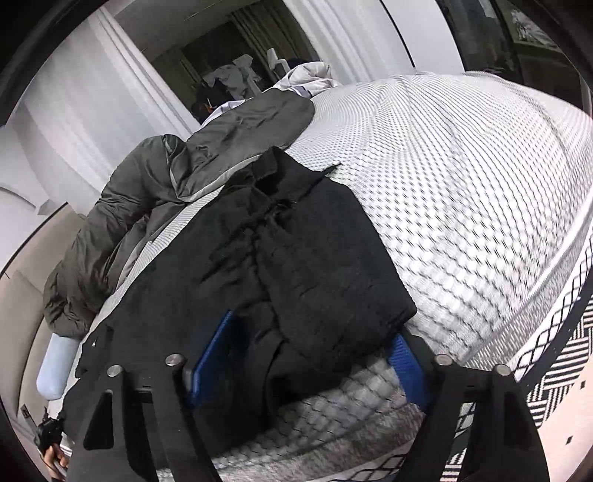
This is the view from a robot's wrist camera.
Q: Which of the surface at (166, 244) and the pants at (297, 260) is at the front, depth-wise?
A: The pants at (297, 260).
